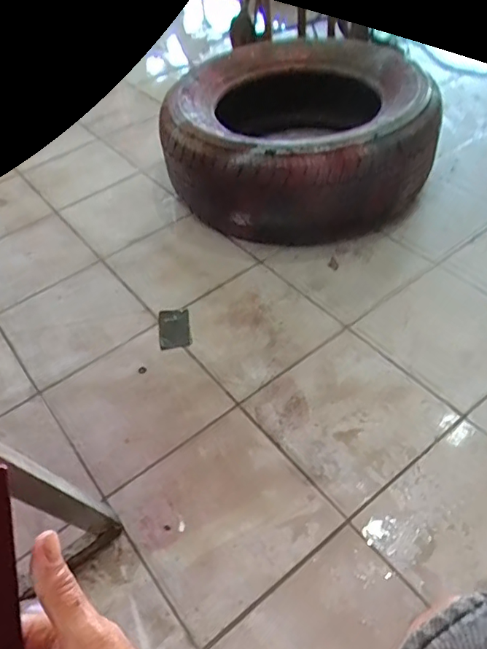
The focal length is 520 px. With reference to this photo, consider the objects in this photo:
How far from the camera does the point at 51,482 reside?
70.6 cm

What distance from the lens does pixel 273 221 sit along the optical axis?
48.20 inches

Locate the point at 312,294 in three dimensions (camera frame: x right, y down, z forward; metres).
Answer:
(0.158, -0.069, 1.193)

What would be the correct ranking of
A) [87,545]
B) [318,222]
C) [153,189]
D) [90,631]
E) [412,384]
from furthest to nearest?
[153,189] > [318,222] > [412,384] > [87,545] > [90,631]

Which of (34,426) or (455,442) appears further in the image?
(34,426)

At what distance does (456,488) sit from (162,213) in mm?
1039

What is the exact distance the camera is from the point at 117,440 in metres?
0.991

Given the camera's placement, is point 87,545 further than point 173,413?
No

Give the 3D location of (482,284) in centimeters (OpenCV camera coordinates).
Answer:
(52.2, -8.8, 113.5)

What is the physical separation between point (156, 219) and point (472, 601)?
127.1 centimetres

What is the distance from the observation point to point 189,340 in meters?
1.130

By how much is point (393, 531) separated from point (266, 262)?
0.663m

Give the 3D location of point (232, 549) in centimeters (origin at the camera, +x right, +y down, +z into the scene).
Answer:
(-1.7, 35.9, 83.3)

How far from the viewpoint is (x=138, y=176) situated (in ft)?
5.356

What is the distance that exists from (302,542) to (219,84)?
3.997 feet

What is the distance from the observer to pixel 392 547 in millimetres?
807

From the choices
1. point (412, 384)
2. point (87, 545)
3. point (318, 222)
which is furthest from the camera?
point (318, 222)

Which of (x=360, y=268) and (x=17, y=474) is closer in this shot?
(x=17, y=474)

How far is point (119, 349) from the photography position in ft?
3.741

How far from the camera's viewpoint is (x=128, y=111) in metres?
2.185

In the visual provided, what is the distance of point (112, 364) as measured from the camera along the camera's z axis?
1.116 metres

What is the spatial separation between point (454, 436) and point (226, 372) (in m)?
0.442

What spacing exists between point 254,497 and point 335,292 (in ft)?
1.698
